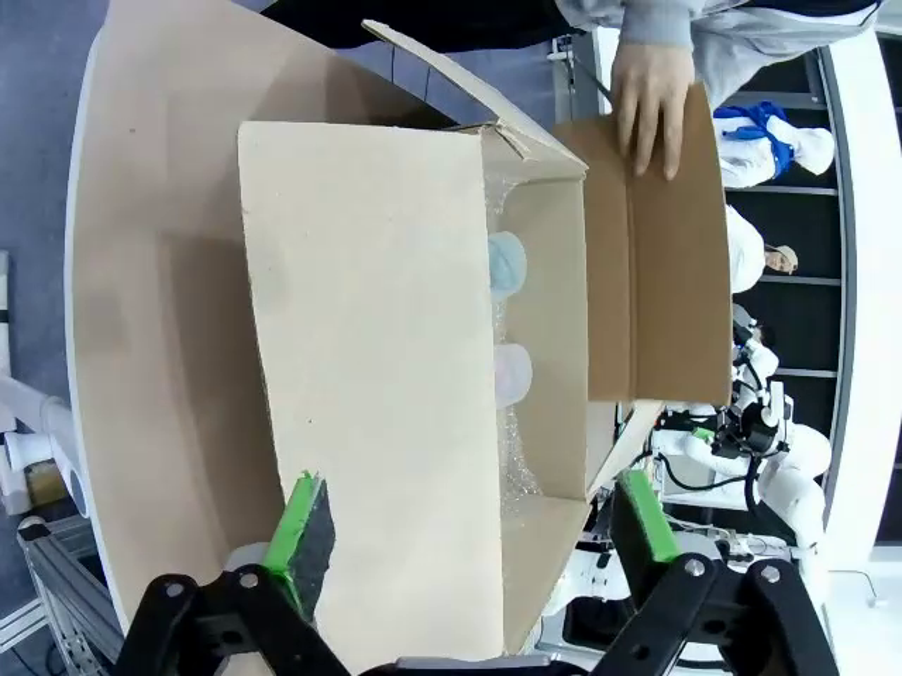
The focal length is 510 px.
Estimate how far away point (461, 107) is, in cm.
223.5
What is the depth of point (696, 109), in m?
0.430
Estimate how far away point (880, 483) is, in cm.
339.3
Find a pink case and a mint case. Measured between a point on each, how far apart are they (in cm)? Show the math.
Pink case: pixel (512, 372), depth ≈ 49.0 cm
Mint case: pixel (506, 262), depth ≈ 45.3 cm
Difference across the image ≈ 10.1 cm
Depth difference = 49.0 − 45.3 = 3.7 cm
Distance = √(difference across the image² + depth difference²) = √(10.1² + 3.7²) = 10.8 cm
